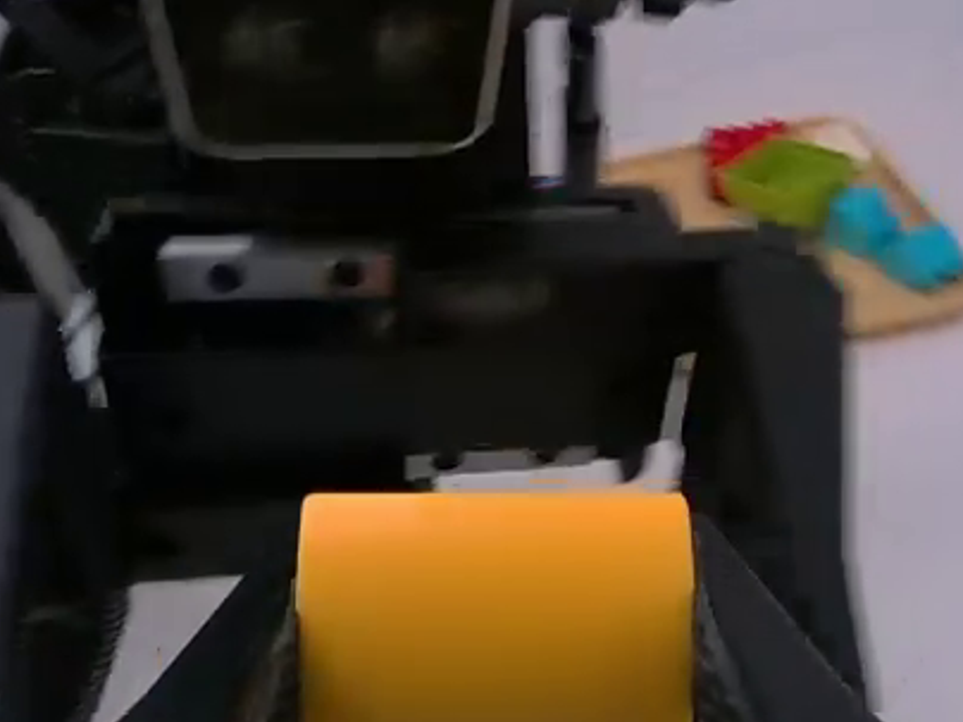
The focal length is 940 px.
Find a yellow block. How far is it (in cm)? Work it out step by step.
Location: (494, 635)
Edges: (301, 639), (690, 635)
Size in the image = sqrt((690 - 301)^2 + (639 - 635)^2) = 389 px
Physical size: about 2.9 cm
Depth = focal length * physical size / size in the image = 940 * 2.9 / 389 = 7.0 cm
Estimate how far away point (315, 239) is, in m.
0.151
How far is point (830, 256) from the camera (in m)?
0.590
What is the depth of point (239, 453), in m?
0.160
